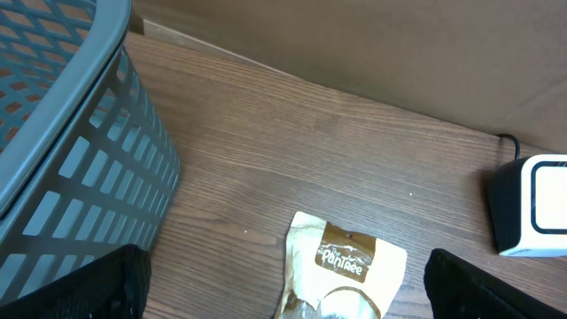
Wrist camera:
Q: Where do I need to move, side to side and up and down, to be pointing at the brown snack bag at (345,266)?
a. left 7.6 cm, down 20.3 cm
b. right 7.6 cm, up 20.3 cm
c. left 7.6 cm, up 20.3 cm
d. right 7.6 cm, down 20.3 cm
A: d
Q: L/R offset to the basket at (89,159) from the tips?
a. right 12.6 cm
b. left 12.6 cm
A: b
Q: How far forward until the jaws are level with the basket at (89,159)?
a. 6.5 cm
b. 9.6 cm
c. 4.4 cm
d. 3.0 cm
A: b
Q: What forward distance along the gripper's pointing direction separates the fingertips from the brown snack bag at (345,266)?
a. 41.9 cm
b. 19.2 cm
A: b
